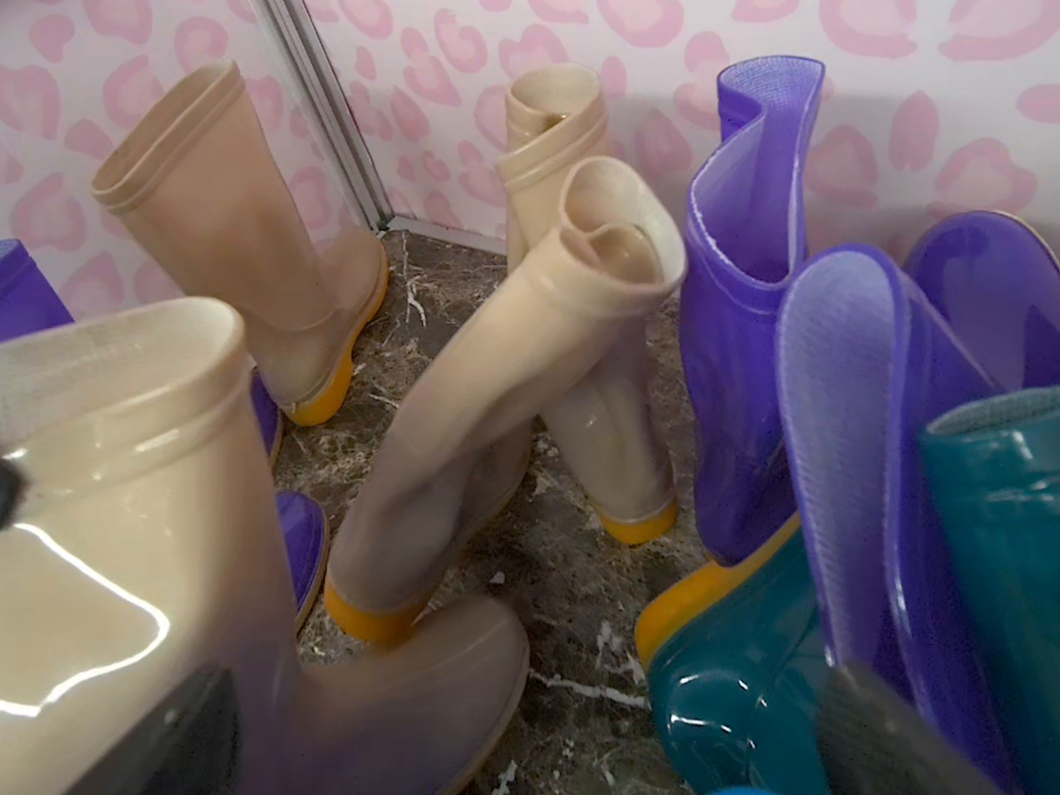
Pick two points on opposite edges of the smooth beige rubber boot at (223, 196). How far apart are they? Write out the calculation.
True size ≈ 25.9 cm
Endpoints: (148, 112), (353, 344)
Apparent size = √((353 - 148)² + (344 - 112)²) = 310 px
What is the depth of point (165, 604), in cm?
18.5
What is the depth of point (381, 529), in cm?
34.6
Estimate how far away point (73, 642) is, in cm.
17.6
